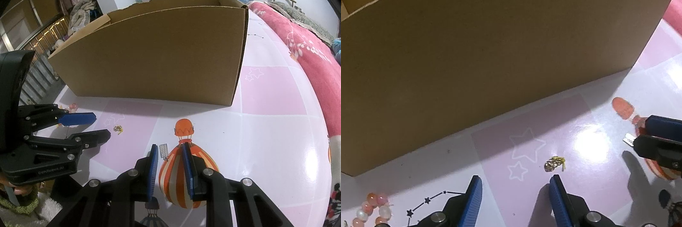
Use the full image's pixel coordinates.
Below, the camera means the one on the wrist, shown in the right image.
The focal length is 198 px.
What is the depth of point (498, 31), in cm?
7.9
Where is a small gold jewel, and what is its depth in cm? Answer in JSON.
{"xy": [555, 164], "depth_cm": 13.4}
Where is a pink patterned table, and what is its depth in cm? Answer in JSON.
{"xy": [582, 117], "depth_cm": 15.0}
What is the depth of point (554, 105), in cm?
15.4
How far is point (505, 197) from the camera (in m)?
0.123
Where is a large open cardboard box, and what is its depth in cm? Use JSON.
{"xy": [464, 56], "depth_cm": 8.3}
